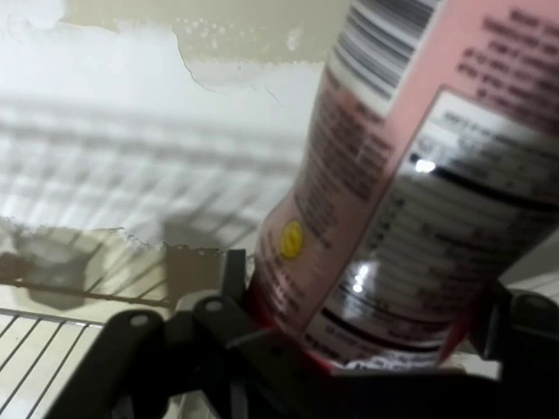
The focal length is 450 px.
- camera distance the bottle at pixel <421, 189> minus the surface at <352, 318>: -0.023 meters.
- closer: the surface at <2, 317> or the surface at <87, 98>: The surface at <87, 98>.
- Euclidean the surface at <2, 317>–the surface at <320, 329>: 0.482 meters.
